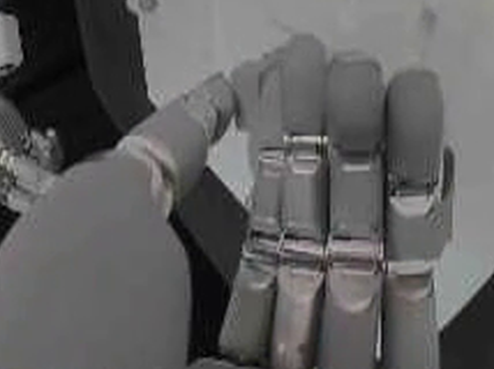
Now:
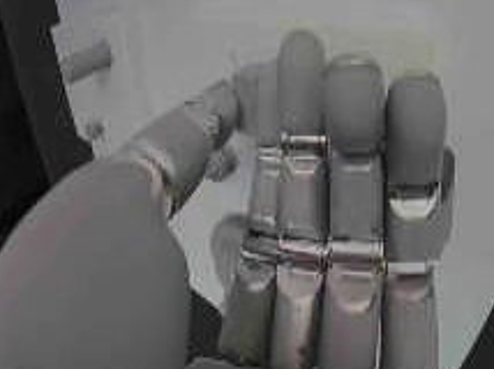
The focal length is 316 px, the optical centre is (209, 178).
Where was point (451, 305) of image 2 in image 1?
[463, 255]
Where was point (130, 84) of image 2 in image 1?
out of view
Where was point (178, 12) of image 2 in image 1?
out of view
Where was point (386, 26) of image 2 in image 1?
out of view
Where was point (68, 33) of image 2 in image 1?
out of view
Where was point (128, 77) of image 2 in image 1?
out of view
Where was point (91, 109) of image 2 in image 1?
out of view
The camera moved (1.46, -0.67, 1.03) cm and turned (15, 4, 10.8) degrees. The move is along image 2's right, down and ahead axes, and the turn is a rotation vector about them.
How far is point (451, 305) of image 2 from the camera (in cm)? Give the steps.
In image 1: (463, 255)
Lens distortion: too large to triangulate
Estimated depth ≈ 11.7 cm
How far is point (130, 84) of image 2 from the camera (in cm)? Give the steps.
In image 1: out of view, so can't triangulate
Estimated depth ≈ 20.7 cm
